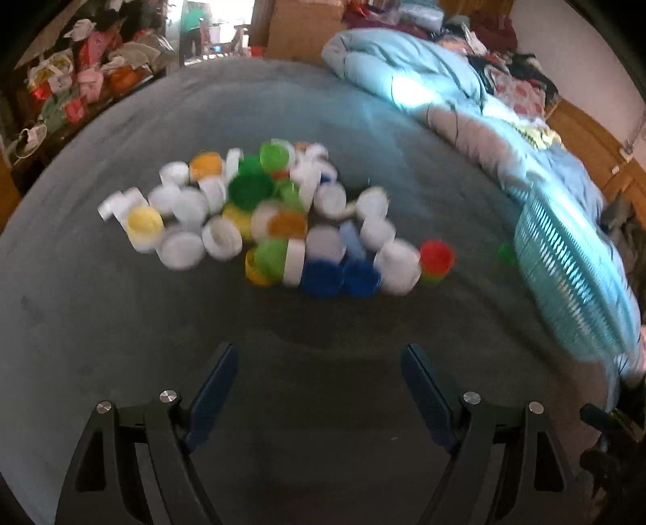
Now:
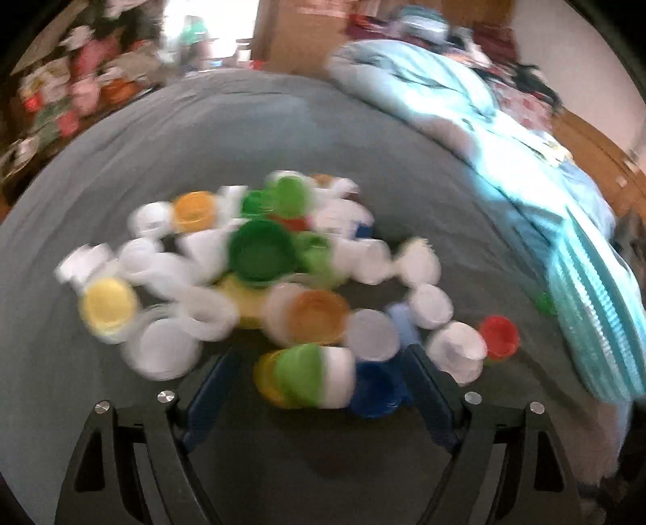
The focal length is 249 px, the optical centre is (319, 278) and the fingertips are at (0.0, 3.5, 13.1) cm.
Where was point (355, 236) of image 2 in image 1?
[320, 182]
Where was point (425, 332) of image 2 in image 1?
[373, 254]
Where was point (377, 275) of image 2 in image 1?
[338, 210]
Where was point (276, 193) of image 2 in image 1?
[264, 154]
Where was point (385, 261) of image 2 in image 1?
[342, 199]
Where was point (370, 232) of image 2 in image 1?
[333, 181]
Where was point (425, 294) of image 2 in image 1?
[375, 223]
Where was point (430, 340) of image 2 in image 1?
[375, 257]
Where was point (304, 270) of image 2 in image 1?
[279, 201]
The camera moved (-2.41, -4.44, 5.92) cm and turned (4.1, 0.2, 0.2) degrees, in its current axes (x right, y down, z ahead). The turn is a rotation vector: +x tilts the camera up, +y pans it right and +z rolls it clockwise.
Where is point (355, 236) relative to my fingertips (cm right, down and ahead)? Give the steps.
Same point in image 1: (320, 182)
Lens distortion: small
Without the rotation = (320, 182) rotated by (-4.1, -0.2, -0.2) degrees = (319, 202)
Shift in x = 319 - 355 = -36 px
Pixels from centre = 319 - 319 = 0 px
Depth = (focal length · move right - pixels from centre · move ahead) / shift = (249 · (-2.41) - 0 · 5.92) / (-36) = (-600.09 - 0) / (-36) = -600.09 / (-36) = 16.7 cm
Right of the camera = (x - centre x) · depth / focal length = (355 - 319) · 16.7 / 249 = 2.4 cm
Down from the camera = (y - centre y) · depth / focal length = (236 - 278) · 16.7 / 249 = -2.8 cm
Offset = (right, down, depth) - fingertips = (2.4, -2.8, 16.7) - (0.0, 3.5, 13.1) = (2.4, -6.3, 3.6) cm
If I closed now, would that point be between the fingertips? no
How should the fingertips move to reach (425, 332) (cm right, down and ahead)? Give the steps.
Same point in image 1: (373, 254)
Lens distortion: too large to triangulate
Estimated depth ≈ 14.6 cm
Right of the camera ≈ 6.8 cm
Down from the camera ≈ 3.4 cm
Offset = (right, down, depth) - fingertips = (6.8, 3.4, 14.6) - (0.0, 3.5, 13.1) = (6.8, -0.1, 1.5) cm
If I closed now, would that point be between the fingertips? no
